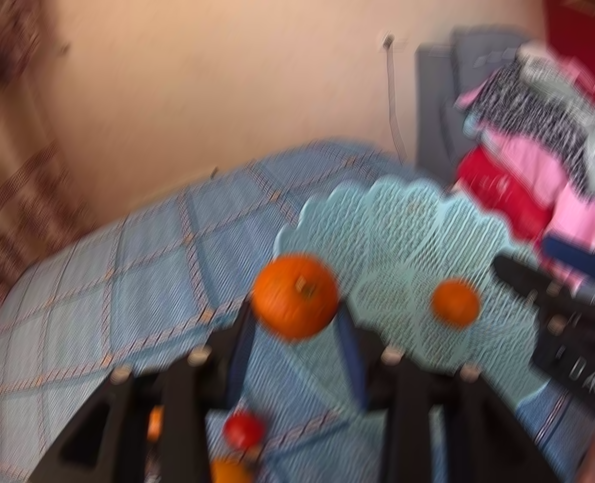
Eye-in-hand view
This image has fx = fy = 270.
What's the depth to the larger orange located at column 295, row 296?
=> about 10.2 centimetres
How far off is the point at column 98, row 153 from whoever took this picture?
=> about 78.5 centimetres
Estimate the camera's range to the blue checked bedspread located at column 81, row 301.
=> about 25.6 centimetres
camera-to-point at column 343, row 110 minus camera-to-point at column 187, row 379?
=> about 104.5 centimetres
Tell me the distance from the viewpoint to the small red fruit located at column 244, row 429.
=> about 13.7 centimetres
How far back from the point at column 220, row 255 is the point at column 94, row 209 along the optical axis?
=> about 60.5 centimetres
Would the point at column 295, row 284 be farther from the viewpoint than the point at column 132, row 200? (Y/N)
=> N
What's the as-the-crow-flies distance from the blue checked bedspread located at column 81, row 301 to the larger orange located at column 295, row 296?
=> about 32.8 centimetres
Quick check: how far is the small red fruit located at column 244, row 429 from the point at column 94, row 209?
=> about 115.9 centimetres
